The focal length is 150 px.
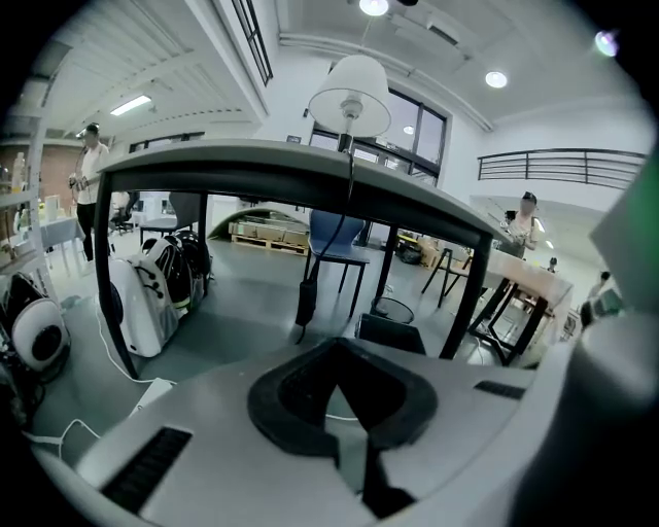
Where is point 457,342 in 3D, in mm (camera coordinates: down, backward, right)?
(241, -365, 376)

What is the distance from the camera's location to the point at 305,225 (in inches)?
85.48

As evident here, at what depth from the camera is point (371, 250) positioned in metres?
3.68

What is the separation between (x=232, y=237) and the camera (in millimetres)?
2073

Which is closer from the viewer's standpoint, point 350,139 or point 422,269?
point 350,139

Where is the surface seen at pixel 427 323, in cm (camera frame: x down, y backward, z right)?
(52.0, -115.3, 80.4)

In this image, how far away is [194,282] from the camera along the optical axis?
0.72 m

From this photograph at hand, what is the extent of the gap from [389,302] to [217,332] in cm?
97.4

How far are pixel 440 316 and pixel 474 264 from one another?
4.195ft

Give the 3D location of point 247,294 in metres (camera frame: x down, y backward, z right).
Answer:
(0.238, -1.048, -0.621)

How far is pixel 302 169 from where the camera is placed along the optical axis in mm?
175

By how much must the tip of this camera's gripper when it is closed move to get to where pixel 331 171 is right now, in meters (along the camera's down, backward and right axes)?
(-0.165, -0.066, -0.010)

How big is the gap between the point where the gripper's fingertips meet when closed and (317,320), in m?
0.93

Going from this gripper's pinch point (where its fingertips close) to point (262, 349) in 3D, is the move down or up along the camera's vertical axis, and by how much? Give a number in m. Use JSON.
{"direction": "down", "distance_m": 0.371}

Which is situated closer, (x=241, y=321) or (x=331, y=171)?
(x=331, y=171)

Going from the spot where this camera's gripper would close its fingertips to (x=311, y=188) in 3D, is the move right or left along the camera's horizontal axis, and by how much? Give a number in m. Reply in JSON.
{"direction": "left", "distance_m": 0.038}

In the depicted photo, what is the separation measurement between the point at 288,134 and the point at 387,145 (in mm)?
2268

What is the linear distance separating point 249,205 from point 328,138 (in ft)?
7.44

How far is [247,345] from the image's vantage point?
2.171ft

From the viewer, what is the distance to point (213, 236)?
2076 millimetres

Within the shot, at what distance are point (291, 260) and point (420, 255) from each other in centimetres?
300.0

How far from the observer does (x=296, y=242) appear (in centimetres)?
215.4

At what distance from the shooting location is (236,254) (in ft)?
5.57

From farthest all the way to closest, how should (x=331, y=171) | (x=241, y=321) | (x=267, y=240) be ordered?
(x=267, y=240), (x=241, y=321), (x=331, y=171)

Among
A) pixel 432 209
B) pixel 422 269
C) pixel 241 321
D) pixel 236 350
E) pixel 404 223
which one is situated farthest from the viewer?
pixel 422 269

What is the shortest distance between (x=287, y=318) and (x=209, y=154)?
36.56 inches

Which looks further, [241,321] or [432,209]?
[241,321]
